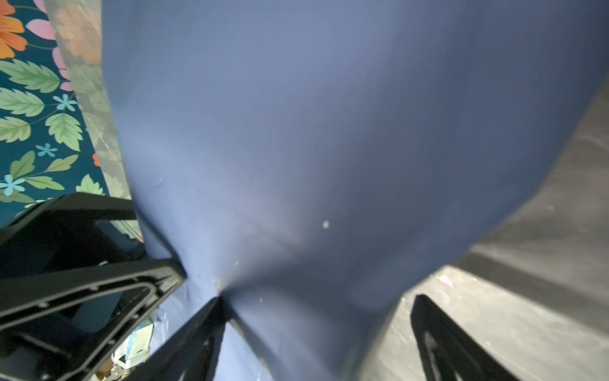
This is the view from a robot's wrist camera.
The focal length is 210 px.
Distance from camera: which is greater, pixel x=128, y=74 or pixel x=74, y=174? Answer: Pixel x=74, y=174
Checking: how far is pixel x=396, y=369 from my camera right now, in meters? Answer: Roughly 0.15 metres
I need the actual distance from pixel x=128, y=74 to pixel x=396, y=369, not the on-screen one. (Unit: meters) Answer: Roughly 0.21 metres
